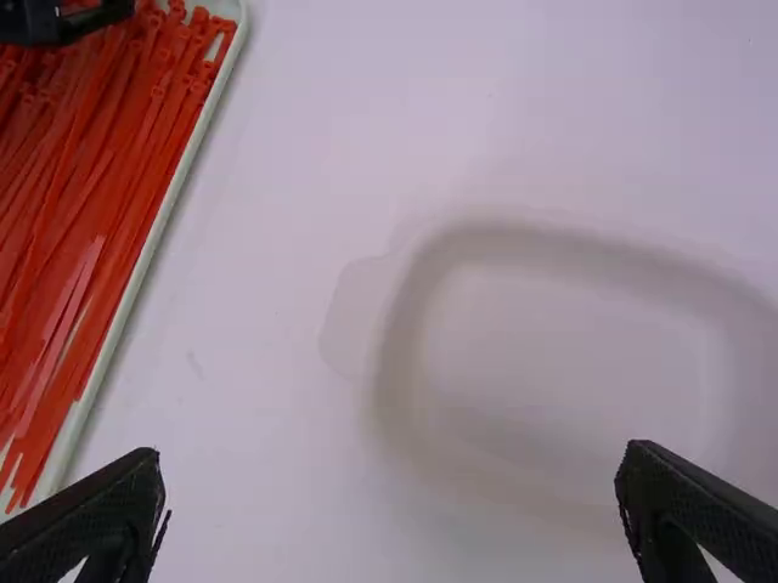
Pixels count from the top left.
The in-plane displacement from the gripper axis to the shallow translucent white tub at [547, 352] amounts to 8.2 cm to the right and 6.4 cm down.
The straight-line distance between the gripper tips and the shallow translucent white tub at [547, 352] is 17.8 cm.
